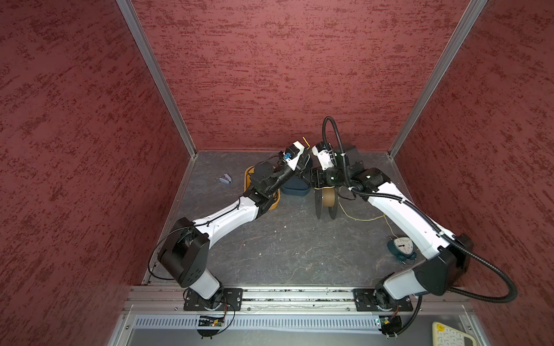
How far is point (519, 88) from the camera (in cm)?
59.8
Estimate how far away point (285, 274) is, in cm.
82.0
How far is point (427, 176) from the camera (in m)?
0.97
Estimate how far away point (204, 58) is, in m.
0.86
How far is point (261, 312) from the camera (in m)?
0.74
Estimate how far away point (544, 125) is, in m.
0.54
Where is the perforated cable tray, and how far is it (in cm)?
(189, 323), 72.2 cm
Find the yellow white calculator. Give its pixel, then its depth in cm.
(443, 335), 67.7 cm
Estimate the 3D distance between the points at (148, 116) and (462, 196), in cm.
128.3
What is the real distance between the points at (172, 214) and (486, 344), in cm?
131.9
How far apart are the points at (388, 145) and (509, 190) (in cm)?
64.6
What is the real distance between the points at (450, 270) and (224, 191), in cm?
92.2
